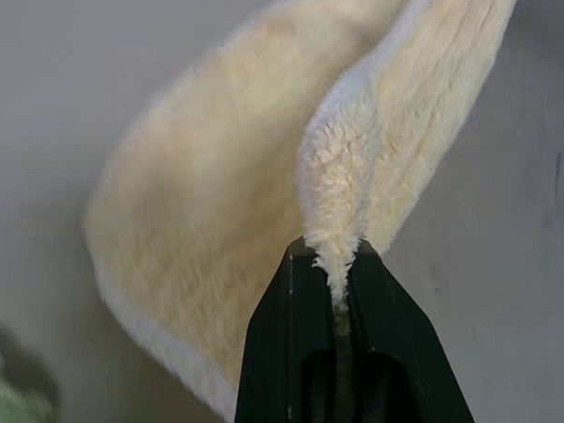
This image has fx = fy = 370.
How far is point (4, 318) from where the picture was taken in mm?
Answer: 148
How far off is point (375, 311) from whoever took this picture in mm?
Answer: 66
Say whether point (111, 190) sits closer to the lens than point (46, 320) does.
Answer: Nope
